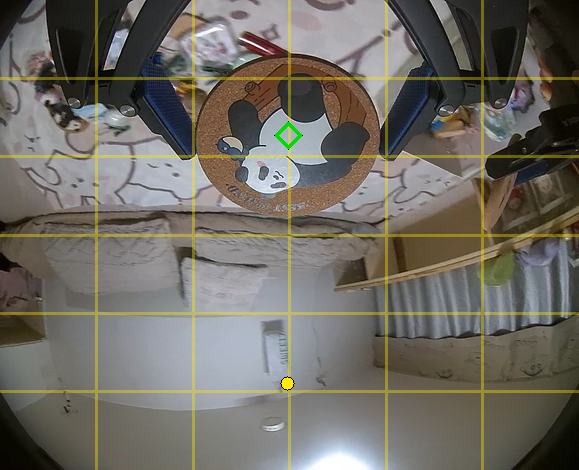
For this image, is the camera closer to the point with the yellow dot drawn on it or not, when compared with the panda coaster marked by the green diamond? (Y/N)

N.

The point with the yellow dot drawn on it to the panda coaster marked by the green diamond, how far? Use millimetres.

1403 millimetres.

